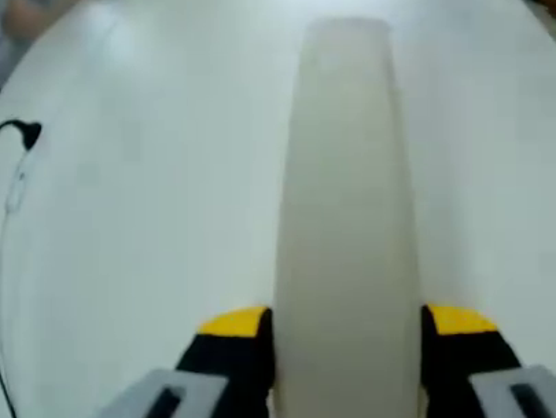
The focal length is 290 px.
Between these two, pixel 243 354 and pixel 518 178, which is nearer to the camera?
pixel 243 354

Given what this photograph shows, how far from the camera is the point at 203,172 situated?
170mm

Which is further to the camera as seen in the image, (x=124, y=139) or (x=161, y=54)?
(x=161, y=54)

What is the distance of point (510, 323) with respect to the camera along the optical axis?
3.88 inches

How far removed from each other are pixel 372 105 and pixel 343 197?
0.161ft

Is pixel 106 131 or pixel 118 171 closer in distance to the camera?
pixel 118 171

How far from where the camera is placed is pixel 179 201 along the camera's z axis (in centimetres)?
16.7

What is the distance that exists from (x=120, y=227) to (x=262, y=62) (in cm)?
15.5

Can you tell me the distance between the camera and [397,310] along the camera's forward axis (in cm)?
9.4

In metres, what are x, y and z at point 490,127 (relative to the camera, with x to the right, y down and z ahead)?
(0.131, -0.050, 0.138)

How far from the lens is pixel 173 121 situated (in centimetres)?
19.4

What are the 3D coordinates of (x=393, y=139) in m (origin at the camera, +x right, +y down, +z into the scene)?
(0.050, -0.031, 0.116)

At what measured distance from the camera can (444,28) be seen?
0.590ft

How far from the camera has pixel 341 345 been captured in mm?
94

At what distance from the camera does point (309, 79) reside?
13.9 centimetres

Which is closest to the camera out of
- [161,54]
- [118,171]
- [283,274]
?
[283,274]

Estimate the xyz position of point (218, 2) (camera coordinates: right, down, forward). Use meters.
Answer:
(-0.083, -0.228, 0.263)

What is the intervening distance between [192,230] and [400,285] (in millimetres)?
111

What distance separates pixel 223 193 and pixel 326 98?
0.250ft

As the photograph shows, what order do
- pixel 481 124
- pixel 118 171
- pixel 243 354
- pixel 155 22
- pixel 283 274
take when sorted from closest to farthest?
pixel 243 354
pixel 283 274
pixel 481 124
pixel 118 171
pixel 155 22

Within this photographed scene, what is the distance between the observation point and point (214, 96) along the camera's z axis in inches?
7.65

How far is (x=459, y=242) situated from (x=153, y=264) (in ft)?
0.547
